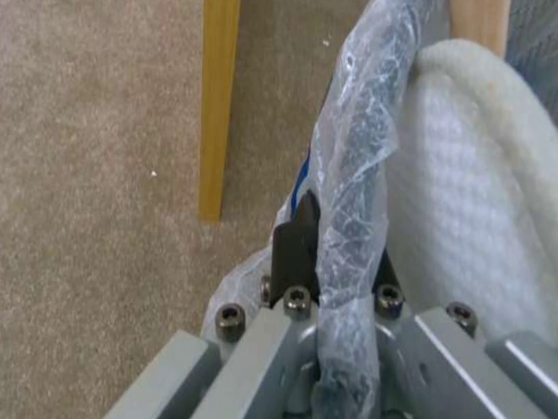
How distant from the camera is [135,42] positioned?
491 mm

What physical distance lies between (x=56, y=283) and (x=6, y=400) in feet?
0.272

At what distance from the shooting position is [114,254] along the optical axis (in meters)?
0.358

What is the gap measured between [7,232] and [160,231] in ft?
0.481

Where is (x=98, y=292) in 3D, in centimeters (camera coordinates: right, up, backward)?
(-18.0, -6.3, -33.9)

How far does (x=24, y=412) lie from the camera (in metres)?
0.287

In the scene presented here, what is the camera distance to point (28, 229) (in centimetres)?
35.2

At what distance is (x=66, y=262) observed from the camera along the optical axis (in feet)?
1.132

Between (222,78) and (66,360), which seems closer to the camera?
(222,78)

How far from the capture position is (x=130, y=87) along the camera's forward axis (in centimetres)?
45.5

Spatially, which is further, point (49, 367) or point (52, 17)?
point (52, 17)

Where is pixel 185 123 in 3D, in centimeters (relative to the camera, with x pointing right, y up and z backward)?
(-12.2, 8.5, -44.9)

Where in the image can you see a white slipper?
(483, 198)

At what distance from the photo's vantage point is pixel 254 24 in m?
0.565

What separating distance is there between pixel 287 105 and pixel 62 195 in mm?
299

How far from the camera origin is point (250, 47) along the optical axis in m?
0.539

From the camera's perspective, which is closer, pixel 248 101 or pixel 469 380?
pixel 469 380

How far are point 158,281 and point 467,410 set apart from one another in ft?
1.089
